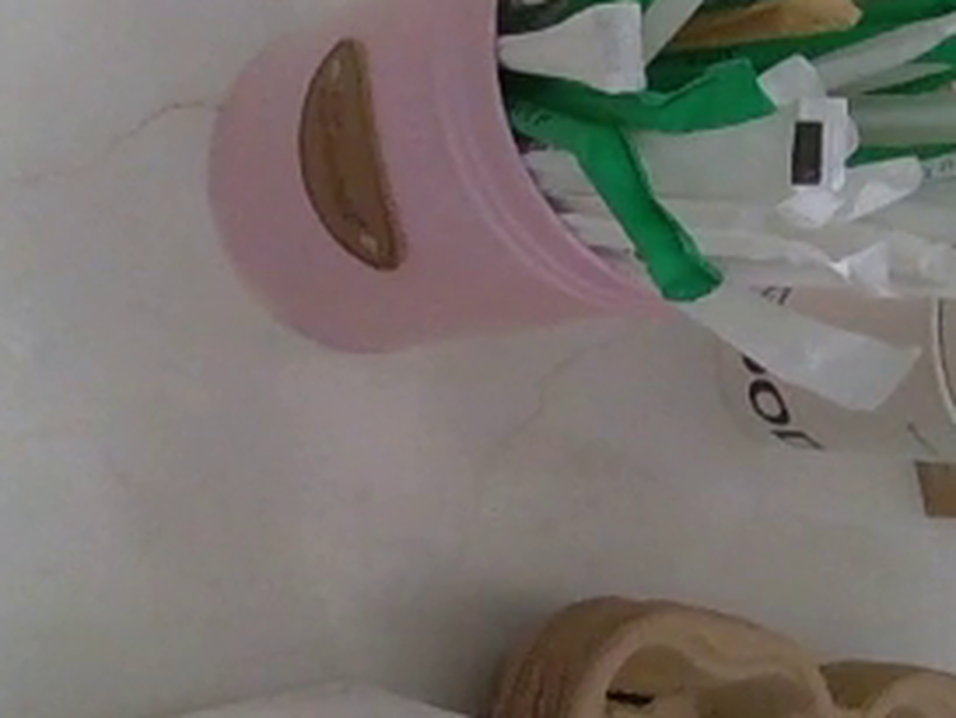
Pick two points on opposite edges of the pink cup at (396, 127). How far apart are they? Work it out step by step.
Physical span ≈ 9.0 cm
Endpoints: (359, 0), (459, 335)
Span in the image = sqrt((459 - 359)^2 + (335 - 0)^2) = 350 px
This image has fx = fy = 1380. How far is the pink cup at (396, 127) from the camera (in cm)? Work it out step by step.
Distance = focal length * physical span / span in the image = 1380 * 9.0 / 350 = 35.5 cm
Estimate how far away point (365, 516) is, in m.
0.435
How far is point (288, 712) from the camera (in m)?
0.383
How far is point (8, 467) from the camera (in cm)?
37.9
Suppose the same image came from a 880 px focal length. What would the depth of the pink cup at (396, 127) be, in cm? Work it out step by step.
Distance = focal length * physical span / span in the image = 880 * 9.0 / 350 = 22.6 cm
